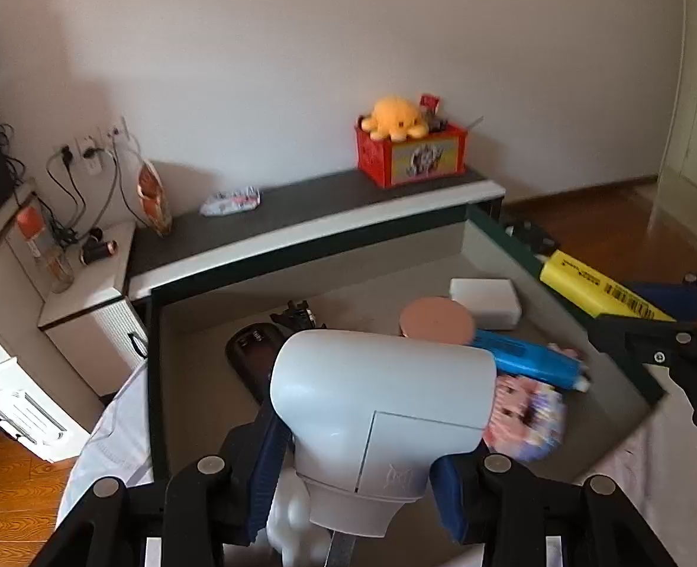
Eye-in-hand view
the surface at [561, 408]-the surface at [423, 186] closer to camera ... the surface at [561, 408]
